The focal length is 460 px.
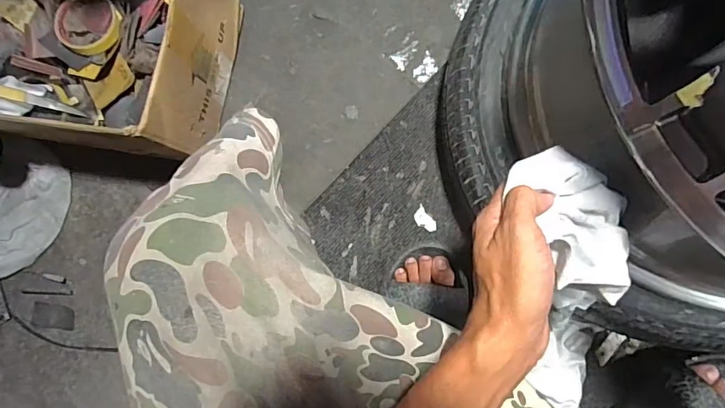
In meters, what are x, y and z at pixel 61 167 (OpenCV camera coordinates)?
(-0.468, -0.057, 0.690)

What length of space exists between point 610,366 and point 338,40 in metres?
0.573

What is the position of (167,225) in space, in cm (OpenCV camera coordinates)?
(-10.8, 1.2, 24.9)

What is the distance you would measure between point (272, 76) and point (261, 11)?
0.098 metres

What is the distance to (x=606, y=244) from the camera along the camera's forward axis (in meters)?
0.334

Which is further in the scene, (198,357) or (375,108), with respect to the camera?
(375,108)

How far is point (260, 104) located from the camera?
2.196 ft

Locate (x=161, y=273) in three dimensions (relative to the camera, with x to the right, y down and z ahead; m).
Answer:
(-0.109, 0.038, 0.243)

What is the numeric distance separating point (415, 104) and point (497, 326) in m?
0.433

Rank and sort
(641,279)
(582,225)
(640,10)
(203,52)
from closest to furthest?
1. (582,225)
2. (641,279)
3. (203,52)
4. (640,10)

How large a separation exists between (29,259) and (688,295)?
847 mm

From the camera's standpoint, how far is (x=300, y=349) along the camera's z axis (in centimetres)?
27.5

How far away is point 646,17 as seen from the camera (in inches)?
24.91

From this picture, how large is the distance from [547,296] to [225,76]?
1.704ft

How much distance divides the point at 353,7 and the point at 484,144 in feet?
1.017

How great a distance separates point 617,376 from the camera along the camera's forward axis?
60.5 cm

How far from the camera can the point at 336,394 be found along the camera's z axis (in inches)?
11.54

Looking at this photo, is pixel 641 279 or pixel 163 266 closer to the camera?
pixel 163 266

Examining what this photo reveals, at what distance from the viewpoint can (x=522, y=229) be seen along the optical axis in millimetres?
294

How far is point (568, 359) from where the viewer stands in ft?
1.909

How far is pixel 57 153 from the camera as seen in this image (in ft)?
2.262

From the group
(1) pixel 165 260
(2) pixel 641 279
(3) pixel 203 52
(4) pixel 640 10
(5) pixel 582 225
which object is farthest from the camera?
(4) pixel 640 10

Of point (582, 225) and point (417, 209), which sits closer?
point (582, 225)
